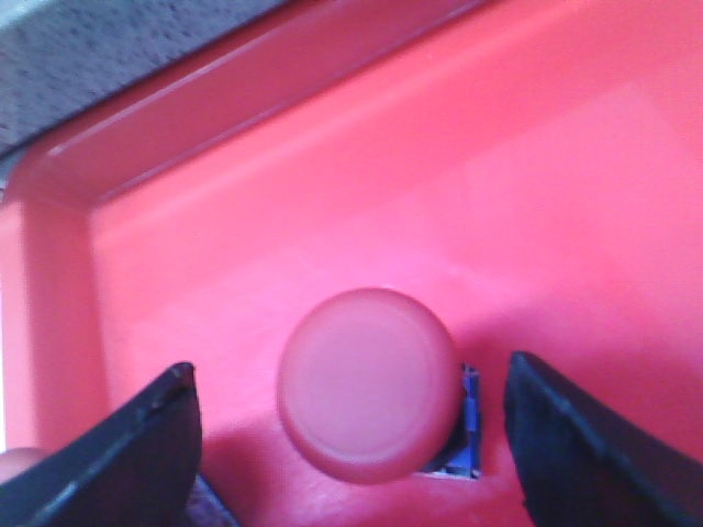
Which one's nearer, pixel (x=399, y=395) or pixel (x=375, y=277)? Pixel (x=399, y=395).
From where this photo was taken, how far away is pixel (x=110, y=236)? 247 millimeters.
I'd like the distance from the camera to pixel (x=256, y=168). 236 millimeters.
